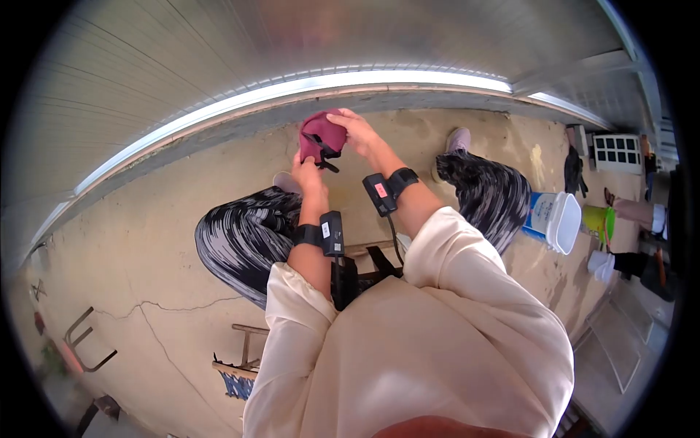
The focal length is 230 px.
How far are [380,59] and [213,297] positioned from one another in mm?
1112

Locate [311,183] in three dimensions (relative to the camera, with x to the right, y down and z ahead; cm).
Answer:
(-5.8, -7.0, 40.9)

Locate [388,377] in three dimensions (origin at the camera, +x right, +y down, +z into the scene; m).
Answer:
(0.040, 0.136, 0.158)

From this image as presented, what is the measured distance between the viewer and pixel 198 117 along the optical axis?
17.25 inches

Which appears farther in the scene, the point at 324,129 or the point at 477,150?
the point at 477,150

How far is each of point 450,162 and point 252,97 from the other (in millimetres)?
597

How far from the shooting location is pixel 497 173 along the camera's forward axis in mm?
375

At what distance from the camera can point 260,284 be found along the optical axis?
14.10 inches

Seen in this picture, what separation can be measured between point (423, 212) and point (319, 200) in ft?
0.59

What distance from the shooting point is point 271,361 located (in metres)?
0.23

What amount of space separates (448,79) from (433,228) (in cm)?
46.1

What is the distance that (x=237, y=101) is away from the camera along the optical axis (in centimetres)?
44.8

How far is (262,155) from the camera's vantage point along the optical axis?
0.70 m

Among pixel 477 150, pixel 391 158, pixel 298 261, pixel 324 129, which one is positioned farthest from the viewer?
pixel 477 150

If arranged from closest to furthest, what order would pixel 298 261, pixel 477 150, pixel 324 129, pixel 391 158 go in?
pixel 298 261 < pixel 391 158 < pixel 324 129 < pixel 477 150

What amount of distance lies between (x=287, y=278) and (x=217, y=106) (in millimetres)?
451

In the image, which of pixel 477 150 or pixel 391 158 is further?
pixel 477 150

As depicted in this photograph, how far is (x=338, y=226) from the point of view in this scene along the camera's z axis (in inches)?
13.91

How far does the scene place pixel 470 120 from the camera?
29.06 inches

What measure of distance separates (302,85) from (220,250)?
40.7 cm

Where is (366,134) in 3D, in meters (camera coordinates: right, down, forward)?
(0.044, -0.163, 0.400)

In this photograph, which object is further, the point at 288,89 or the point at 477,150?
the point at 477,150

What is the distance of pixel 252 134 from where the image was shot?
687mm
